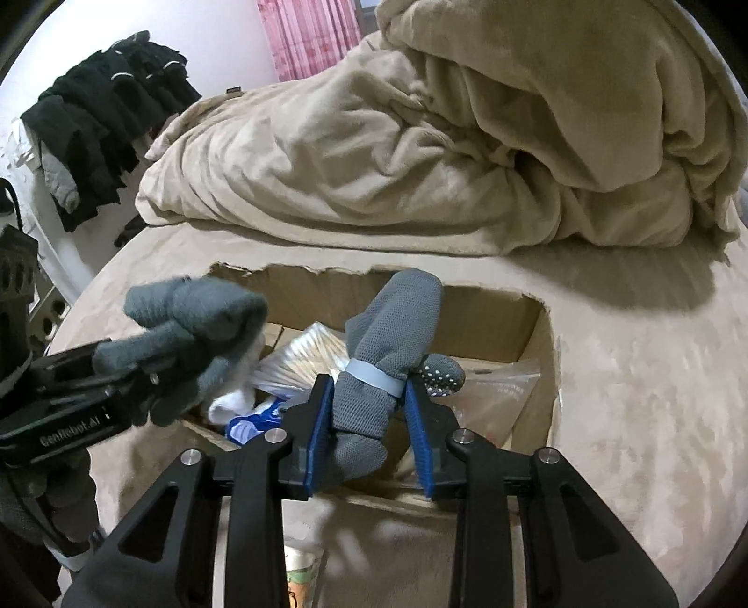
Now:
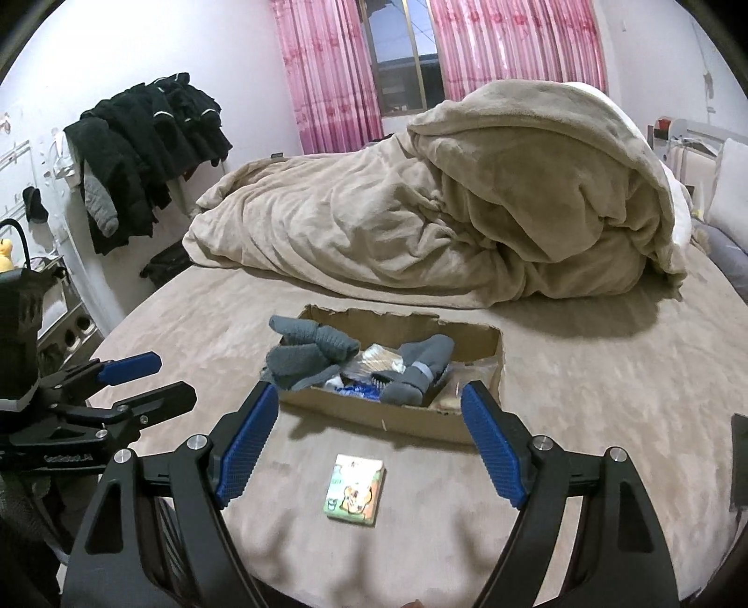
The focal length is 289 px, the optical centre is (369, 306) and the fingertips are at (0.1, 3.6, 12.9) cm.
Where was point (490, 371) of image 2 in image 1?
[524, 388]
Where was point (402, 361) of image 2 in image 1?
[346, 357]
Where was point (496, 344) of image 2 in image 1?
[533, 329]
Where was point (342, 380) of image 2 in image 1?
[251, 397]
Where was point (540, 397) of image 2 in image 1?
[594, 415]
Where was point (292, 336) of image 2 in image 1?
[139, 316]
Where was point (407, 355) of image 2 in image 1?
[349, 339]
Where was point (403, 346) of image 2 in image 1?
[348, 323]
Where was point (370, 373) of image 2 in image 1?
[294, 384]
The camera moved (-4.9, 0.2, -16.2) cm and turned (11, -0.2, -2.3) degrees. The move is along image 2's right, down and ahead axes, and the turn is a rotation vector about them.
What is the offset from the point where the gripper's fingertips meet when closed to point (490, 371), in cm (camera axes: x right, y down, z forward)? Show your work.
In image 1: (524, 388)
Lens distortion: large, but it has little effect on this depth
With the camera's turn undone = (524, 388) rotated by (-11, 0.2, 2.3) degrees = (533, 459)
Shift in y = 459 - 371 = 88 px
Pixels from centre = 459 - 306 = 153 px
Depth = (focal length × move down - pixels from centre × move ahead) / shift = (289 × 0.2 - 153 × (-16.2)) / 88 = (57.8 - (-2478.6)) / 88 = 2536.4 / 88 = 28.8 cm
Right of the camera ≈ 13.1 cm
Down from the camera ≈ 7.0 cm
From the fingertips = (right, down, depth) - fingertips = (13.1, 7.0, 28.8) - (0.1, 3.6, 12.9) = (13.0, 3.4, 15.9) cm
Between the fingers? no
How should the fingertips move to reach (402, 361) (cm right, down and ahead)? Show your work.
In image 1: (346, 357)
Lens distortion: small
With the camera's turn undone = (346, 357) rotated by (-11, 0.2, 2.3) degrees = (342, 416)
Shift in x = 342 - 402 = -60 px
Pixels from centre = 342 - 369 = -27 px
Depth = (focal length × move right - pixels from centre × move ahead) / shift = (289 × (-4.9) - (-27) × (-16.2)) / (-60) = (-1416.1 - 437.4) / (-60) = -1853.5 / (-60) = 30.9 cm
Right of the camera = (x - centre x) × depth / focal length = (402 - 369) × 30.9 / 289 = 3.5 cm
Down from the camera = (y - centre y) × depth / focal length = (361 - 306) × 30.9 / 289 = 5.9 cm
From the fingertips = (right, down, depth) - fingertips = (3.5, 5.9, 30.9) - (0.1, 3.6, 12.9) = (3.4, 2.3, 18.0) cm
Between the fingers? no
